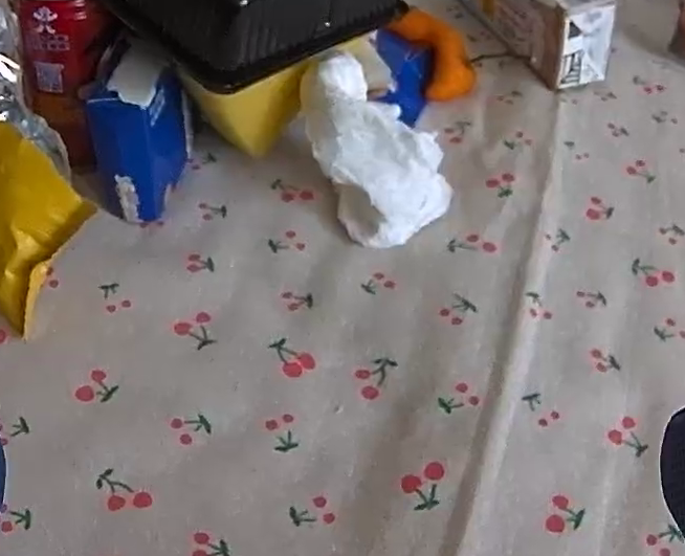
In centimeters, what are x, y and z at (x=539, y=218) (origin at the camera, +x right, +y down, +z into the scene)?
(8.4, -2.4, 31.5)

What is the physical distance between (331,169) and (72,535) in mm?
165

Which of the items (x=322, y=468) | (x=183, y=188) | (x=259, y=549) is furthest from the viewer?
(x=183, y=188)

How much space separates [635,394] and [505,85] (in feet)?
0.624

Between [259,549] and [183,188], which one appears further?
[183,188]

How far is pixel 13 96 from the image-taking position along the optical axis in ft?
0.882

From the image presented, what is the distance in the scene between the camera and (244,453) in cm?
23.5

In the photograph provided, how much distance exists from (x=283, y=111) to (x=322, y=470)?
0.149 m

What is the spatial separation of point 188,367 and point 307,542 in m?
0.075

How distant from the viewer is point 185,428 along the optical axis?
240mm

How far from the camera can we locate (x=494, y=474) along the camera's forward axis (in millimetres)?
233

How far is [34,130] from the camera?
266 mm

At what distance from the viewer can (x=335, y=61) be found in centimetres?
28.8

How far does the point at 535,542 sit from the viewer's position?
0.715 ft

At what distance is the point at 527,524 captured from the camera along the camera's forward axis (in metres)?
0.222

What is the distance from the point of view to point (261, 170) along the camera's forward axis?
32.6 cm

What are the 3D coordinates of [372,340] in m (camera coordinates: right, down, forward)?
(0.010, 0.022, 0.269)

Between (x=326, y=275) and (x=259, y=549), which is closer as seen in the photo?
(x=259, y=549)

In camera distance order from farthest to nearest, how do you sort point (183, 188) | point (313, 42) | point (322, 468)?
point (183, 188) → point (313, 42) → point (322, 468)

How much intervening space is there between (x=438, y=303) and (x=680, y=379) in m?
0.097

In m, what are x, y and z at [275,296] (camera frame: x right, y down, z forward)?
(-0.024, 0.007, 0.281)

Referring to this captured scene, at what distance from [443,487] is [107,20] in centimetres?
20.7

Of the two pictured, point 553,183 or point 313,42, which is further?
point 553,183
